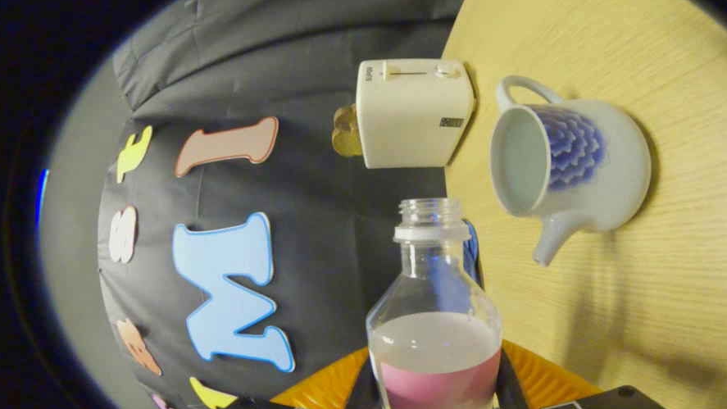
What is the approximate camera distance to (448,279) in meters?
0.096

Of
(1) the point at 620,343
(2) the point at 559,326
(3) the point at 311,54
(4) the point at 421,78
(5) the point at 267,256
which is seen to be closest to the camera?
(1) the point at 620,343

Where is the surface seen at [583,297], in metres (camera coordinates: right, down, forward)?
(0.147, 0.070, 0.120)

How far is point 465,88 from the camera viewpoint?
286mm

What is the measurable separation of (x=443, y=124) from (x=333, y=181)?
272 millimetres

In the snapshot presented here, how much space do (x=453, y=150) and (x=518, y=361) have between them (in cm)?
37.4

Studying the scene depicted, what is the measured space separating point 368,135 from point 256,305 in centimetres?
42.3

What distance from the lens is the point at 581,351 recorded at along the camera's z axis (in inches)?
4.25

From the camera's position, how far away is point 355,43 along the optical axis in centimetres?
54.4

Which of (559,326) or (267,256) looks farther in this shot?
(267,256)

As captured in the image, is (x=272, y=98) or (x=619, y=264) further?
(x=272, y=98)

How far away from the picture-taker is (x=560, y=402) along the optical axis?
0.149ft

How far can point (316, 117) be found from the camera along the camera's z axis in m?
0.582

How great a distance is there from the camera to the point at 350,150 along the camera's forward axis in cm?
45.1

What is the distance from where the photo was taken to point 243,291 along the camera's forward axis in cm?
48.3

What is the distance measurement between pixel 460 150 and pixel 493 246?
0.632 ft

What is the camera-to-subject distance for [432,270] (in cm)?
9.9

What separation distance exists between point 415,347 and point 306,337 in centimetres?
46.3

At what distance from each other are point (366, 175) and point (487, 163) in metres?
0.277

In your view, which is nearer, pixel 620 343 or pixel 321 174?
pixel 620 343

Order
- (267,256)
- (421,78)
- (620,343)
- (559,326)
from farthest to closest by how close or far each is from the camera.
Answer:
1. (267,256)
2. (421,78)
3. (559,326)
4. (620,343)

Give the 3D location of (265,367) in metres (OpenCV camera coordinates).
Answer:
(-0.247, 0.386, 0.445)

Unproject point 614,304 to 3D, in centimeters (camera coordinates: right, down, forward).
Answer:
(14.4, 6.5, 8.9)
